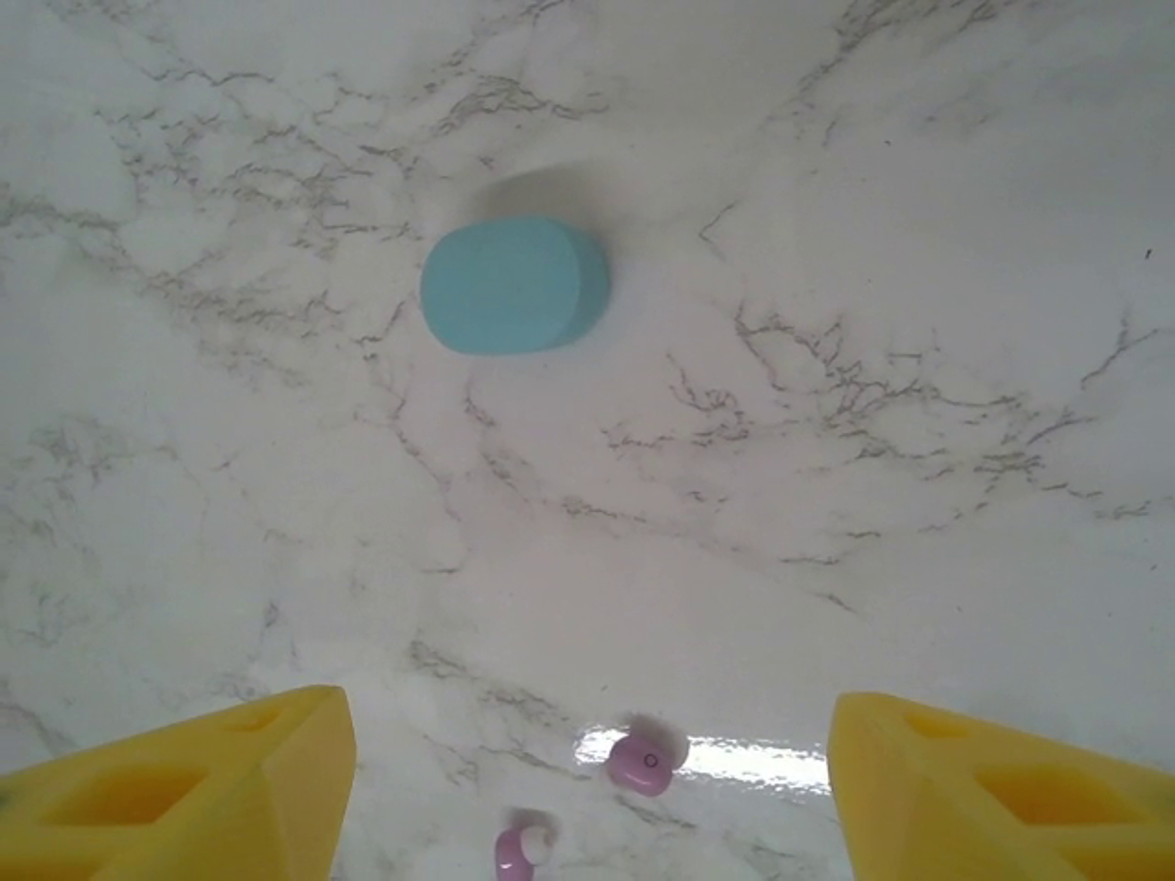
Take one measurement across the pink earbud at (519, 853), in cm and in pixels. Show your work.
Physical span ≈ 1.9 cm
Endpoints: (496, 853), (549, 853)
Apparent span = 549 - 496 = 53 px
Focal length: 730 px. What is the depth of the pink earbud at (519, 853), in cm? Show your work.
Distance = focal length * physical span / apparent span = 730 * 1.9 / 53 = 26.2 cm
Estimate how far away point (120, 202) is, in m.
0.340
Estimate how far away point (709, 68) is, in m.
0.206
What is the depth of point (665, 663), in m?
0.236
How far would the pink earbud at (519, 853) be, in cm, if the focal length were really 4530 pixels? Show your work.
Distance = focal length * physical span / apparent span = 4530 * 1.9 / 53 = 162.4 cm
